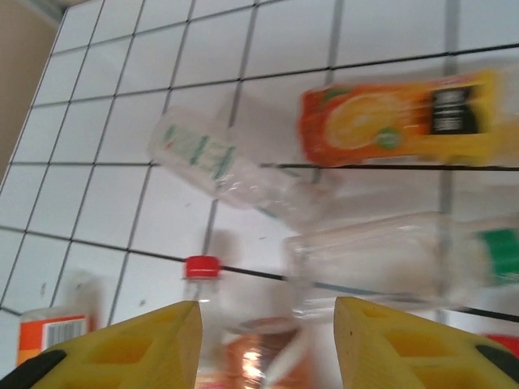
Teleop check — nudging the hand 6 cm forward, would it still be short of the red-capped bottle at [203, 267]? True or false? true
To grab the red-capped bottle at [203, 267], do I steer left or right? left
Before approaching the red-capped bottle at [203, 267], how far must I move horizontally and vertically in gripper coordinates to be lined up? left by 4.8 cm and down by 9.5 cm
